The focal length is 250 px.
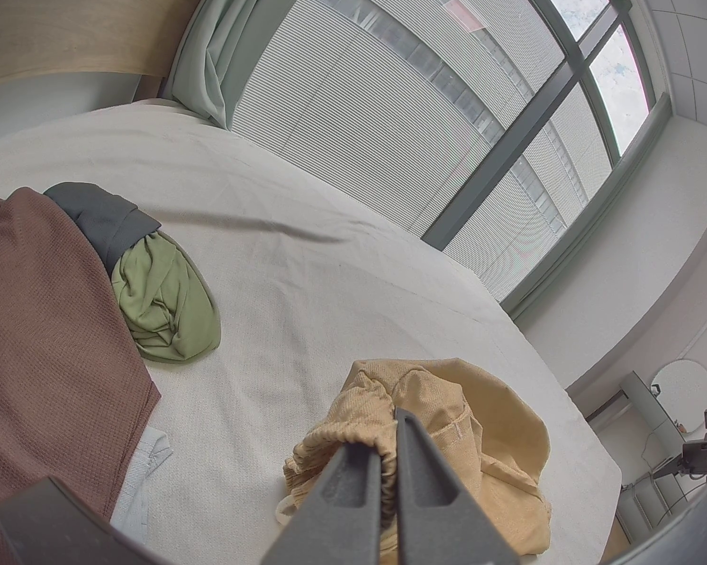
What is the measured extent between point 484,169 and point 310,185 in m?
1.038

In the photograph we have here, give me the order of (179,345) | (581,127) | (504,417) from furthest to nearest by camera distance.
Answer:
(581,127) → (504,417) → (179,345)

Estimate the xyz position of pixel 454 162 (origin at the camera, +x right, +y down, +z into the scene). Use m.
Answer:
(0.555, -0.683, 1.232)

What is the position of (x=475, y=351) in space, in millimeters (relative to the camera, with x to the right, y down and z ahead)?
(304, 175, 561)

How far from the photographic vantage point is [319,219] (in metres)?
0.649

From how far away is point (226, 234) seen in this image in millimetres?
367

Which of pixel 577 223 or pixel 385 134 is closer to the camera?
pixel 385 134

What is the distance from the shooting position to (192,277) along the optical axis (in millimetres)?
241

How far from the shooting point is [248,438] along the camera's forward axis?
0.591 feet

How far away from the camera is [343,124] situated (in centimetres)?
100.9

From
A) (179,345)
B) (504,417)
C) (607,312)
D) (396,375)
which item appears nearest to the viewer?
(396,375)

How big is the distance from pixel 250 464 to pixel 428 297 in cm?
58.9

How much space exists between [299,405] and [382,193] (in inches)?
47.60

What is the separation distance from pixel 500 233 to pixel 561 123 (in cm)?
84.6

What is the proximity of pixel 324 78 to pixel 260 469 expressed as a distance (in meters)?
1.235

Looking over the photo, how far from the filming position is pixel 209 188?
1.429ft

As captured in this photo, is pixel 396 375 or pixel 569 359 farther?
pixel 569 359

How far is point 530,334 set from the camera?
1.667 m

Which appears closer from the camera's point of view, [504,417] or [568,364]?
[504,417]

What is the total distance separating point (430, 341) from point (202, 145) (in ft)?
2.537

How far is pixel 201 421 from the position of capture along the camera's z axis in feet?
0.555

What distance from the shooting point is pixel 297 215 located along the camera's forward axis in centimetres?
57.8

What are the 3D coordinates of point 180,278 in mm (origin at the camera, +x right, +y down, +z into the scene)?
(-173, -4, 221)
